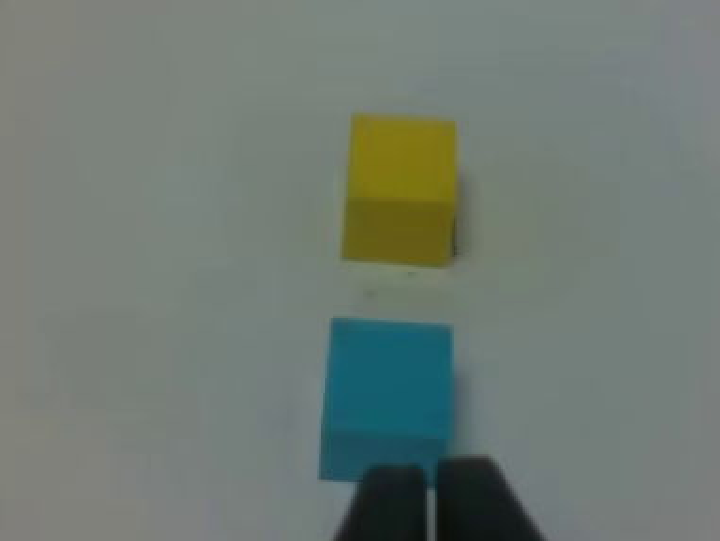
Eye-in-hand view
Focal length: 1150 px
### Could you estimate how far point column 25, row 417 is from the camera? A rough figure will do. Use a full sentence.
The camera is separated from point column 25, row 417 by 15 inches.

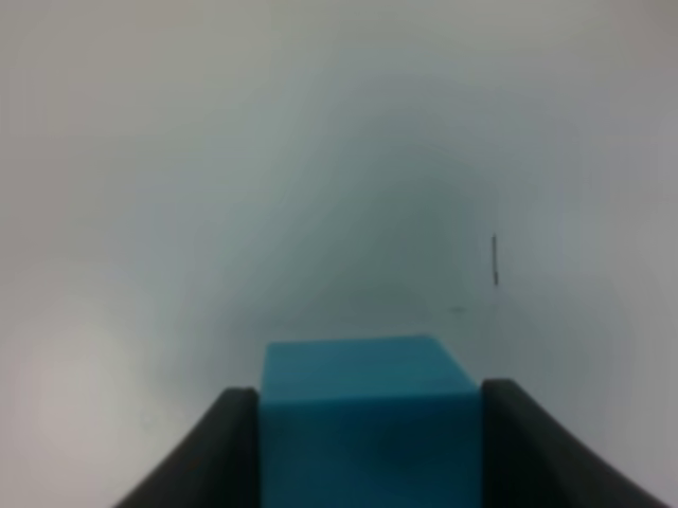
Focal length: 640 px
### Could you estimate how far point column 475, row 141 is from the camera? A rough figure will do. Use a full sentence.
The camera is separated from point column 475, row 141 by 10 inches.

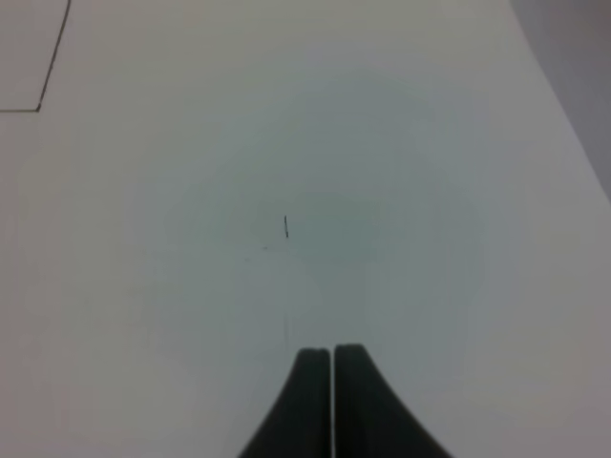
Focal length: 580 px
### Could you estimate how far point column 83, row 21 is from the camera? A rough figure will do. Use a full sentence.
The camera is separated from point column 83, row 21 by 23 inches.

